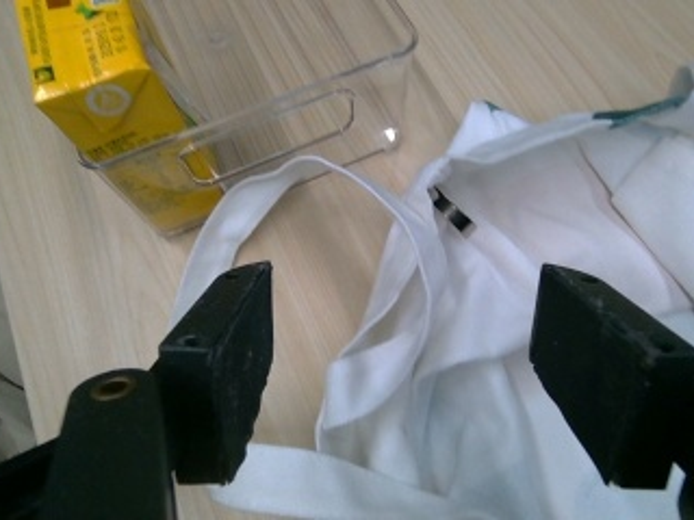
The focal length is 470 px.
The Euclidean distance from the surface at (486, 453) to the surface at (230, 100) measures 25cm.
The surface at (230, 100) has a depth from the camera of 30cm.
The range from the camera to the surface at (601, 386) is 8cm.
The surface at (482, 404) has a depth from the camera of 21cm.
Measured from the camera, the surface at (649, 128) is 22cm away.
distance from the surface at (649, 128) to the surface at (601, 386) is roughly 20cm
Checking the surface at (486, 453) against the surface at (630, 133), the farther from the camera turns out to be the surface at (630, 133).
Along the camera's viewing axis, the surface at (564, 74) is 29cm out.
